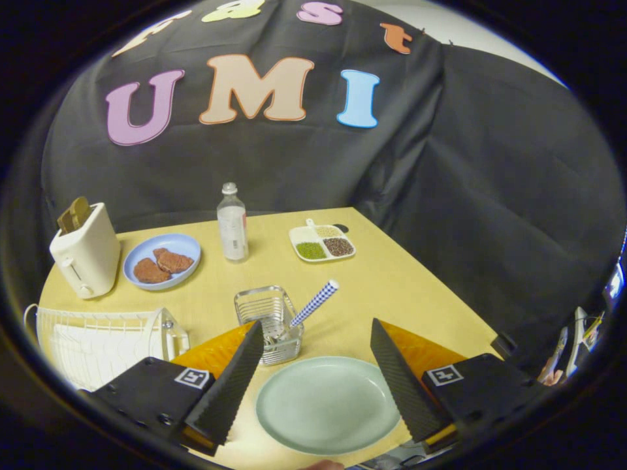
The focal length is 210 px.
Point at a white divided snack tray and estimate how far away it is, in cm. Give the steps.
Pixel: (304, 234)
Edge pixels: (292, 244), (345, 235)
Apparent size = √((345 - 292)² + (244 - 235)²) = 54 px
Real size ≈ 16.3 cm
Depth = focal length × real size / apparent size = 210 × 16.3 / 54 = 63.4 cm
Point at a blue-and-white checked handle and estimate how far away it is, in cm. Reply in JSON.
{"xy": [332, 286], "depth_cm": 21.5}
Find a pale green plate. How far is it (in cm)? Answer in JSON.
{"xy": [321, 400], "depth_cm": 22.3}
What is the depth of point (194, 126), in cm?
51.2
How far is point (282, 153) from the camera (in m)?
0.714
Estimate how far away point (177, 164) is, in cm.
57.8
